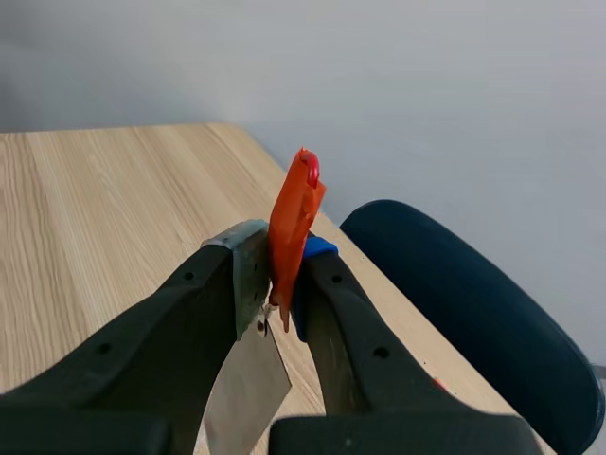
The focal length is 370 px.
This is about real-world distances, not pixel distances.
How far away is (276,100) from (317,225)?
1.032ft

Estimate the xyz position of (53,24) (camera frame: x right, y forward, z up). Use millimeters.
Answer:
(-465, 666, 366)

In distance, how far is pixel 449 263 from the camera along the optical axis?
22.44 inches

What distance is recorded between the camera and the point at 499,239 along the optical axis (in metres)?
1.059

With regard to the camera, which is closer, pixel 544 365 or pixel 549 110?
pixel 544 365

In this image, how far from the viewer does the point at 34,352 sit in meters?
0.358

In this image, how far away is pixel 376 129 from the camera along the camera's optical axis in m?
0.833

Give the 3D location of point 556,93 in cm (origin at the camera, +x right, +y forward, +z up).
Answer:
(53.0, 78.3, 28.2)

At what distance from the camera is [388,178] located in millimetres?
920

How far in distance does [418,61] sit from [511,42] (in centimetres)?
18.0

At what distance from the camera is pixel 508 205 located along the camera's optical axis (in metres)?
0.982

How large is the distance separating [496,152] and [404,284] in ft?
1.611

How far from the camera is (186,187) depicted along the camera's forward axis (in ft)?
2.007

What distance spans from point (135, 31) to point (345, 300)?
78.4 centimetres

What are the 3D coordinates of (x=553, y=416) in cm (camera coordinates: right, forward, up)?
(30.4, 45.4, -23.8)

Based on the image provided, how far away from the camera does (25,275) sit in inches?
16.40

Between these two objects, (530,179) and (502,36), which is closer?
(502,36)

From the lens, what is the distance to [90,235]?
19.07 inches

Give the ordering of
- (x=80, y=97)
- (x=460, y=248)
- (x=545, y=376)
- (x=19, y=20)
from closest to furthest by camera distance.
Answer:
(x=545, y=376)
(x=460, y=248)
(x=19, y=20)
(x=80, y=97)

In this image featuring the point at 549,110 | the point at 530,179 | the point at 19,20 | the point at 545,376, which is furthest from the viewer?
the point at 530,179

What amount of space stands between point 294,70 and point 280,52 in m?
0.043
